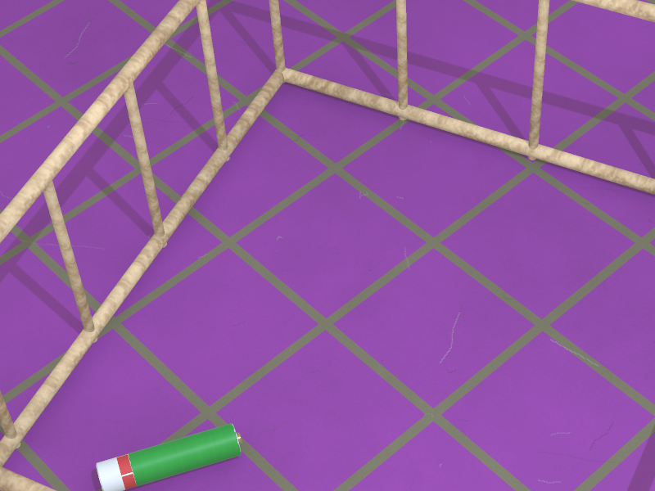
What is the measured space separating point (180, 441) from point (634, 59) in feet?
0.792

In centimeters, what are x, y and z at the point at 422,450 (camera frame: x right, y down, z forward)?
(3.0, 6.4, 45.9)

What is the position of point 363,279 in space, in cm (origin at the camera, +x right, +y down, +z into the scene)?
(1.2, 1.2, 50.5)

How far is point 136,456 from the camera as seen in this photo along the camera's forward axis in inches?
17.75

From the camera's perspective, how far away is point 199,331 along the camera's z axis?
19.45 inches

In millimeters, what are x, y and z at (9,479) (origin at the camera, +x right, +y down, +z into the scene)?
(-79, 58, 362)

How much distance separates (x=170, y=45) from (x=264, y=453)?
199 millimetres

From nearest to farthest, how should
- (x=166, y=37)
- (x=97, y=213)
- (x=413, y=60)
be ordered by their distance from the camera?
1. (x=166, y=37)
2. (x=97, y=213)
3. (x=413, y=60)

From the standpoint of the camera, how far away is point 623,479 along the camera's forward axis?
0.448 meters

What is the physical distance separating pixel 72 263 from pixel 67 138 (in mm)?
44

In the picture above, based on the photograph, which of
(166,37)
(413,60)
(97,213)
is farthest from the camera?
(413,60)

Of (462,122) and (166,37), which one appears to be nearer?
(166,37)

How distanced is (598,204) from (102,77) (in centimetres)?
20.1

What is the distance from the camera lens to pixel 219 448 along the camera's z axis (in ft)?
1.486

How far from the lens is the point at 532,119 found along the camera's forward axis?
1.714 ft

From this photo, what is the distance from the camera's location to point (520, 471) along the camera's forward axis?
452 mm

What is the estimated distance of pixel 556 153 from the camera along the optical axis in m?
0.531

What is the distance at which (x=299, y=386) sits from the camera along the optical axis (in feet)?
1.566

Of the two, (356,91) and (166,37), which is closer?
(166,37)

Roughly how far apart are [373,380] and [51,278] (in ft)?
0.400

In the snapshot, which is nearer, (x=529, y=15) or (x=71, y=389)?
(x=71, y=389)

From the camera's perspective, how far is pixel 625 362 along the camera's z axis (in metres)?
0.476

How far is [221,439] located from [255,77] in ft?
0.573
